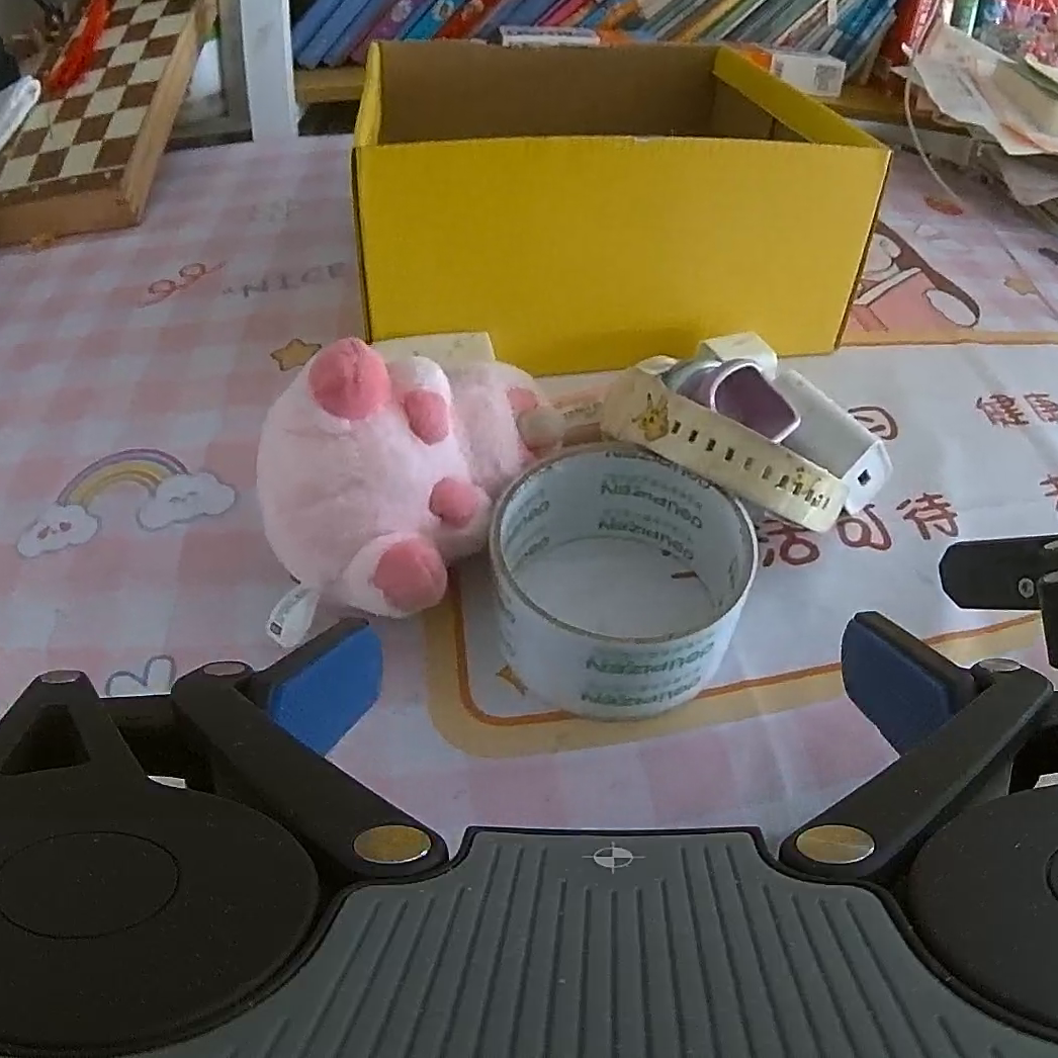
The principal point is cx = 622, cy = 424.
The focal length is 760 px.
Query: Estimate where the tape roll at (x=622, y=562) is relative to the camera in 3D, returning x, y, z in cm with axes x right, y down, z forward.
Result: (0.2, 4.5, 27.7)
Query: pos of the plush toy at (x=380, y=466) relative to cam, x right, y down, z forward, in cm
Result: (-6.9, 0.8, 21.4)
